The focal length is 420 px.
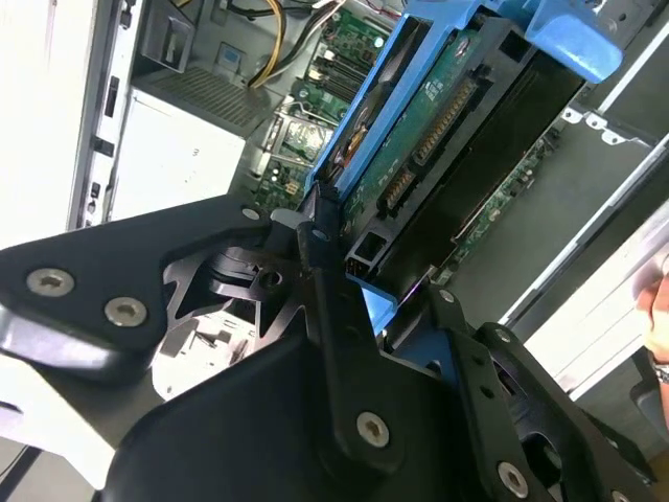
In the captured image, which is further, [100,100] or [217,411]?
[100,100]

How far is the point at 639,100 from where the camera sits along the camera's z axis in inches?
9.99

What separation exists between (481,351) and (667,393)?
66.8 centimetres

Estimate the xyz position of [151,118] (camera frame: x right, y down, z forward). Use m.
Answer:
(-0.122, -0.087, 0.276)

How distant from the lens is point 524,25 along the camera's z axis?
0.315ft

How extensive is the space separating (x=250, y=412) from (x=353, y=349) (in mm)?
22

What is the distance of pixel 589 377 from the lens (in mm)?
575

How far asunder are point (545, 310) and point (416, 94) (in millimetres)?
249

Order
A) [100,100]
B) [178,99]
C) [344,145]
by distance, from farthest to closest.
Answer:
[178,99], [100,100], [344,145]

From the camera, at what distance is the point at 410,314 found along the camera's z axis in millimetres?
124

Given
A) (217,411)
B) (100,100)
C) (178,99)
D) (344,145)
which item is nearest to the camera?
(217,411)

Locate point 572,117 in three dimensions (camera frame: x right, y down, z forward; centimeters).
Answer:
(14.9, -8.2, 25.5)

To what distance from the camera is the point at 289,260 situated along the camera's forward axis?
0.370 feet

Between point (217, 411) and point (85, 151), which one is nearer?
point (217, 411)

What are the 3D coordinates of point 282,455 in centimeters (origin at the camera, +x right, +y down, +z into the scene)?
(-0.7, 3.1, 6.1)

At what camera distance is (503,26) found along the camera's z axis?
0.305 feet

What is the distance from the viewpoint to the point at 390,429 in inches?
2.56

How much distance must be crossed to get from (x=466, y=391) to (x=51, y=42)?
506mm

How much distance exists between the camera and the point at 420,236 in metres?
0.118

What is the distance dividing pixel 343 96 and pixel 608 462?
1.184 feet

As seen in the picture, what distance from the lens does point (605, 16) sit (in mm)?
356

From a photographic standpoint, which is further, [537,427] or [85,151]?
[85,151]

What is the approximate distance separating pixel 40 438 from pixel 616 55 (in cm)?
13.3
